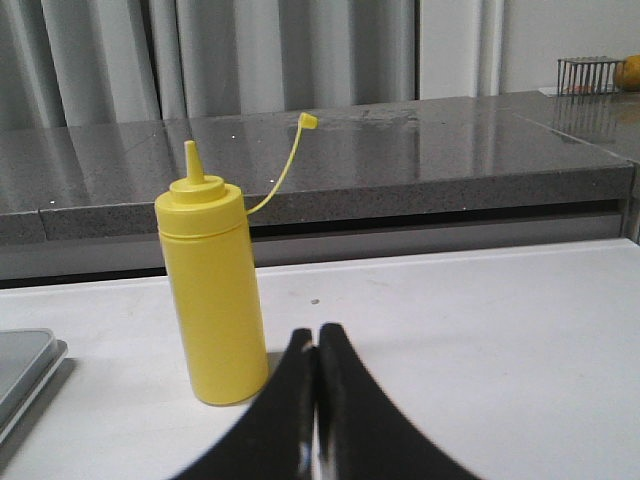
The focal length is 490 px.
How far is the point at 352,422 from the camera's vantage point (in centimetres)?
7.4

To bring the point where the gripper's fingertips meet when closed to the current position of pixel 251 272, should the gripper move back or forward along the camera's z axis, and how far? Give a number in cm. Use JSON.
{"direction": "forward", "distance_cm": 24.7}

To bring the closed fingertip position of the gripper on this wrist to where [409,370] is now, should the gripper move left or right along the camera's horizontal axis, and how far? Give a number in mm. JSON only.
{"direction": "right", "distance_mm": 73}

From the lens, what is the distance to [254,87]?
1153 millimetres

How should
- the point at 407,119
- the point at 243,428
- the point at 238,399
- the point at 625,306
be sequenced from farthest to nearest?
1. the point at 407,119
2. the point at 625,306
3. the point at 238,399
4. the point at 243,428

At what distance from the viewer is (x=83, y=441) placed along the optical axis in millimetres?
364

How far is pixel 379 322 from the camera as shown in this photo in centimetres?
47.4

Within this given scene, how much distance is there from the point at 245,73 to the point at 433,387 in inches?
37.05

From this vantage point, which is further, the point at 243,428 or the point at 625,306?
the point at 625,306

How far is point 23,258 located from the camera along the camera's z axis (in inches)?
23.44

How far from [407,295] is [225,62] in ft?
2.721

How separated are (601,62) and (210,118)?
31.74 inches

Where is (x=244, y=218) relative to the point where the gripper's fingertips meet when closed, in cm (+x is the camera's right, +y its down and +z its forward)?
(-5.4, -3.9, 23.3)

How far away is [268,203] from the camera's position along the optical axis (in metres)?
0.566

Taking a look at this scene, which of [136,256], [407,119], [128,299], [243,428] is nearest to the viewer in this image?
[243,428]

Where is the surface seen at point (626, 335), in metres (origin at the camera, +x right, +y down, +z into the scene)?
(0.265, 0.092, 0.426)

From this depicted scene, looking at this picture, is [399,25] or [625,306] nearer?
[625,306]

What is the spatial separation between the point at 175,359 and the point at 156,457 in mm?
111

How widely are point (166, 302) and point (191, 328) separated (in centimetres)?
19.8

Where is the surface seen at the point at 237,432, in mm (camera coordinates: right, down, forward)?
(-12, 30, 72)

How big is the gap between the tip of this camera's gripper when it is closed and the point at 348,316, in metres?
0.376

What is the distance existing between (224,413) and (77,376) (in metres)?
0.152

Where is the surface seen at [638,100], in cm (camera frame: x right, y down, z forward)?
(59.1, -23.5, 91.2)

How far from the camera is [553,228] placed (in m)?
0.594

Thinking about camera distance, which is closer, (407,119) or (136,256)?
(136,256)

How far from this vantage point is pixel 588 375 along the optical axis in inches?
15.09

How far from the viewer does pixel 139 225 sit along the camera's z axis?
570 mm
